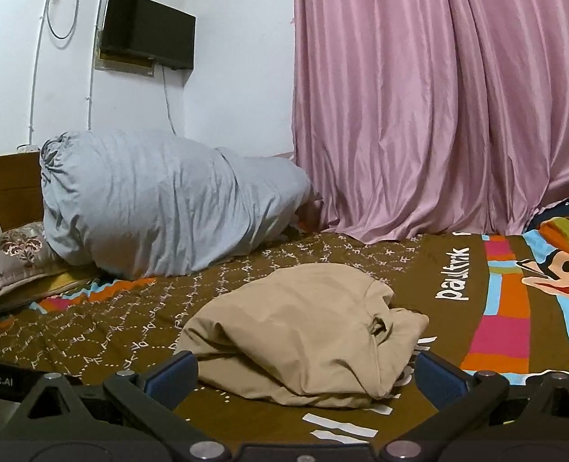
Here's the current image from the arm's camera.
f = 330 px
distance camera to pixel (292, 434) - 10 inches
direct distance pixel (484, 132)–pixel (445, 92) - 9 inches
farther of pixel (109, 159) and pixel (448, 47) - Pixel (448, 47)
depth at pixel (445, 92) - 45 inches
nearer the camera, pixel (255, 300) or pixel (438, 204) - Pixel (255, 300)
